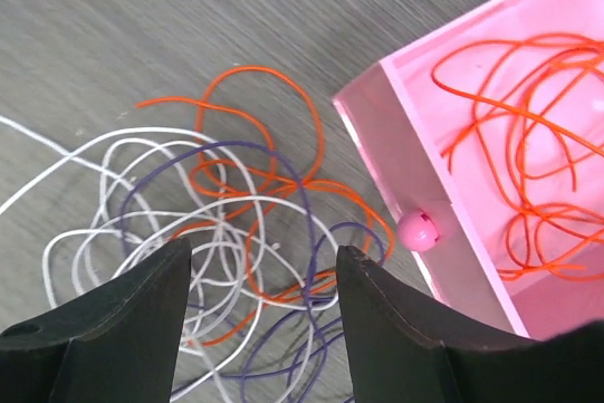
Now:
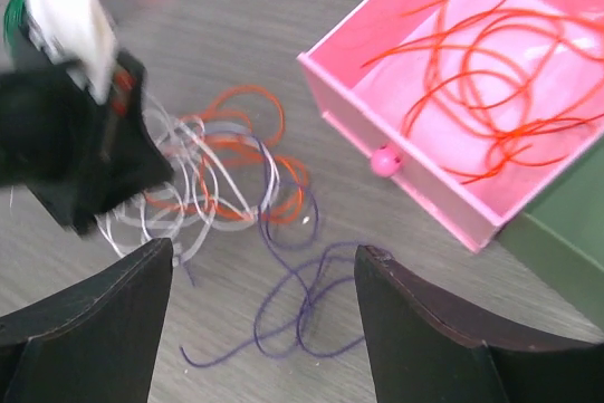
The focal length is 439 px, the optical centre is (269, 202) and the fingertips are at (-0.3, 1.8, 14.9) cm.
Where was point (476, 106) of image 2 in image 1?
[516, 163]
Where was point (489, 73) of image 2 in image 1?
[546, 122]
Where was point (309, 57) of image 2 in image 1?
[392, 63]
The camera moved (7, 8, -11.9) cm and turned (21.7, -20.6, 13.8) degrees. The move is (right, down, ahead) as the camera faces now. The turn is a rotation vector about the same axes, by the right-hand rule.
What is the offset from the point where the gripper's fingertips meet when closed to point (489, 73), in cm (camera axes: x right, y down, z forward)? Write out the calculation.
Match in image 1: (546, 122)
Lens distortion: small
With the camera's turn undone = (546, 122) rotated by (-21.7, 20.6, -13.8) degrees = (810, 182)
Shift in x = 810 - 489 = 321 px
Pixels from centre = 810 - 269 = 541 px
Depth = (focal length × move right - pixels from centre × move ahead) / shift = (439 × 7 - 541 × (-11.9)) / 321 = (3073 - (-6437.9)) / 321 = 9510.9 / 321 = 29.6 cm
Right of the camera ≈ 15.0 cm
Down from the camera ≈ -8.8 cm
Offset = (right, down, depth) - fingertips = (15.0, -8.8, 29.6) - (-0.3, 1.8, 14.9) = (15.3, -10.6, 14.7) cm
Between the fingers? no
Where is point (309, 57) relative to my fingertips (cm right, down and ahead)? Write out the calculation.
Match in image 1: (392, 63)
Lens distortion: small
With the camera's turn undone = (392, 63) rotated by (-21.7, 20.6, -13.8) degrees = (552, 177)
Shift in x = 552 - 309 = 243 px
Pixels from centre = 552 - 269 = 283 px
Depth = (focal length × move right - pixels from centre × move ahead) / shift = (439 × 7 - 283 × (-11.9)) / 243 = (3073 - (-3367.7)) / 243 = 6440.7 / 243 = 26.5 cm
Right of the camera = (x - centre x) × depth / focal length = (309 - 269) × 26.5 / 439 = 2.4 cm
Down from the camera = (y - centre y) × depth / focal length = (57 - 202) × 26.5 / 439 = -8.8 cm
Offset = (right, down, depth) - fingertips = (2.4, -8.8, 26.5) - (-0.3, 1.8, 14.9) = (2.7, -10.6, 11.6) cm
Between the fingers? no
